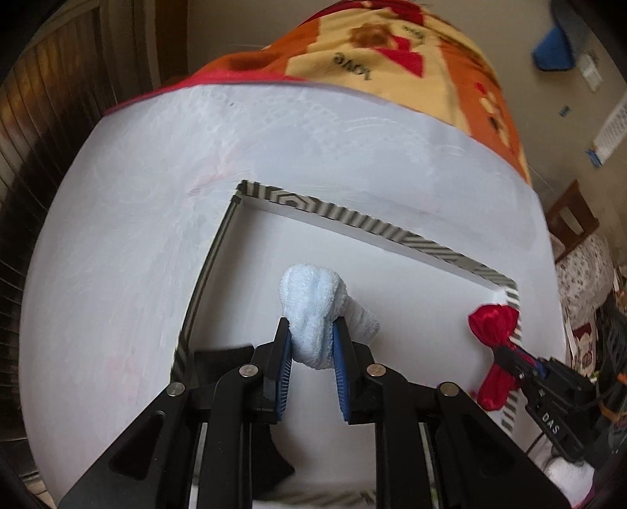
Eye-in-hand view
Q: Do you think the fluffy pale-blue scrunchie @ 314,305 or the bow @ 494,325 is closer to the camera?
(A) the fluffy pale-blue scrunchie
(B) the bow
A: A
Q: Range to point 279,349?
(A) 0.05 m
(B) 0.17 m
(C) 0.09 m
(D) 0.31 m
A: C
Q: What distance is point 429,245 from the camera at?
(A) 0.37 m
(B) 0.68 m
(C) 0.20 m
(D) 0.11 m
A: C
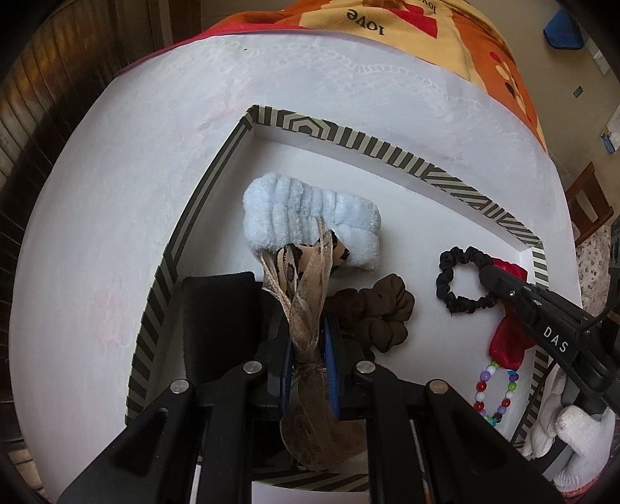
Q: Do you think the ribbon @ 306,295 or the brown scrunchie @ 372,310 is closer to the camera?
(A) the brown scrunchie
(B) the ribbon
A: B
Q: Range to the blue towel @ 310,217?
(A) 0.07 m
(B) 0.12 m
(C) 0.23 m
(D) 0.42 m
A: B
Q: What distance is point 185,249 from the camera at?
(A) 0.03 m
(B) 0.06 m
(C) 0.02 m
(D) 0.12 m
A: D
